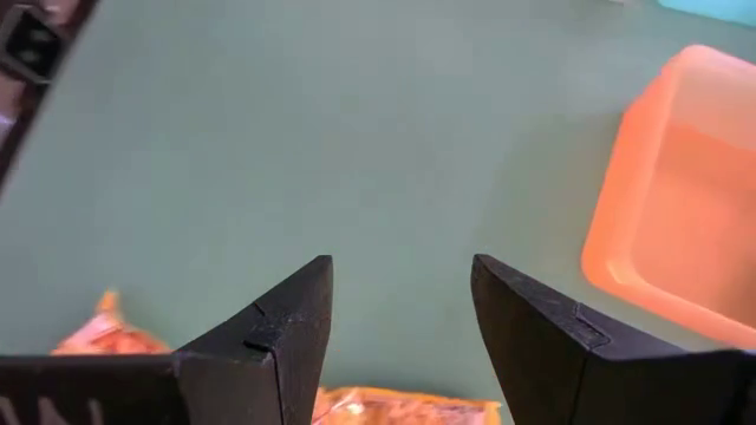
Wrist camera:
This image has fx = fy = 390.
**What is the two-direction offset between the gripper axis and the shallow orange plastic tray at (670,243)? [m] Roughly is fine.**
The in-plane displacement from the gripper axis to the shallow orange plastic tray at (670,243) amounts to 0.23 m right and 0.07 m down.

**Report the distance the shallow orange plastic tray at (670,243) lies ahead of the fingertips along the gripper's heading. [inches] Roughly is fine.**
To be level with the shallow orange plastic tray at (670,243), the gripper must still advance 7 in.

